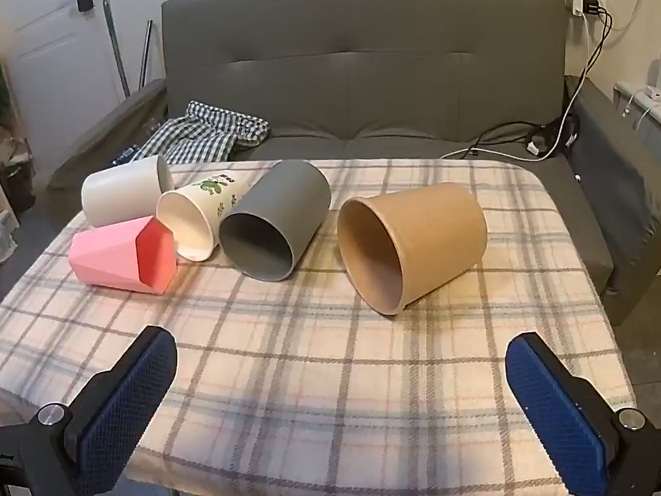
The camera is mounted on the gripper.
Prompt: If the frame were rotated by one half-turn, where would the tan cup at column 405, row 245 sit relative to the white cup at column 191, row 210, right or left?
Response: left

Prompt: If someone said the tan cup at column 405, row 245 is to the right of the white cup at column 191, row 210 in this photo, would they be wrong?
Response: no

